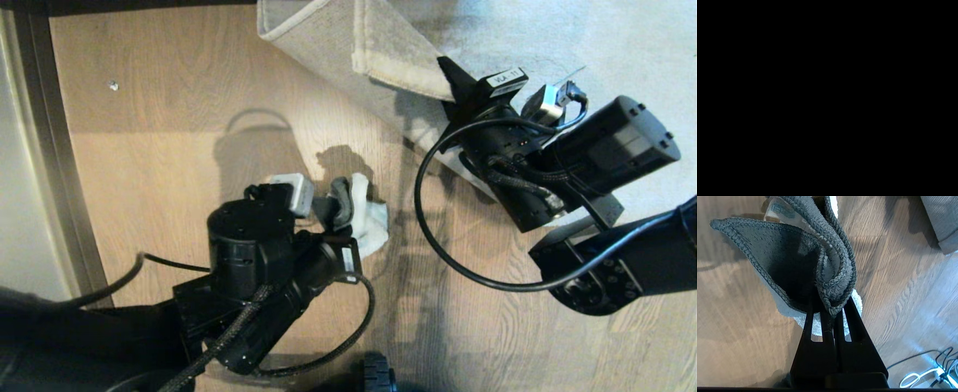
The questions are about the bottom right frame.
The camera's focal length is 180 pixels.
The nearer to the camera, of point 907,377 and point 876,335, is point 876,335.
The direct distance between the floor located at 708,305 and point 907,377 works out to 102.9 cm.
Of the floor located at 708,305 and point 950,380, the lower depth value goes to the floor located at 708,305.
